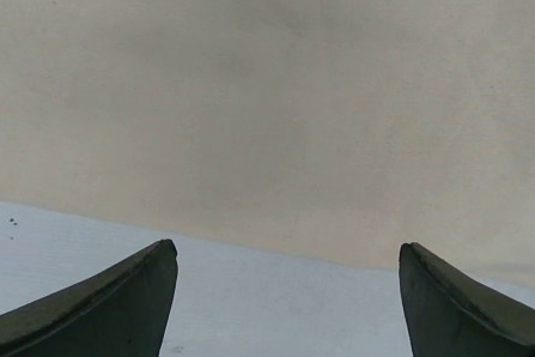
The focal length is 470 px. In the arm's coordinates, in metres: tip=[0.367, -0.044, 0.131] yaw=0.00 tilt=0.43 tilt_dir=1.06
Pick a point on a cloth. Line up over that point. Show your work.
Cloth: at (308, 84)
Where the gripper would land: (253, 126)
Offset right in the picture ≈ 0.029 m
Offset up in the picture ≈ 0.020 m
Picture right, in the arm's axes = (cos(yaw), sin(yaw)) = (cos(0.00), sin(0.00)) = (1.000, 0.000)
Picture up, in the arm's axes = (-sin(yaw), cos(yaw)) = (0.000, 1.000)
Move = offset right × picture right + offset up × picture up = 0.029 × (1.000, 0.000) + 0.020 × (0.000, 1.000) = (0.029, 0.020) m
Goal = tip + move = (0.367, -0.044) + (0.029, 0.020) = (0.396, -0.024) m
Distance to move = √(0.029² + 0.020²) = 0.035 m
Lined up before the move (within 0.02 m)? 0.035 ≥ 0.02, so no
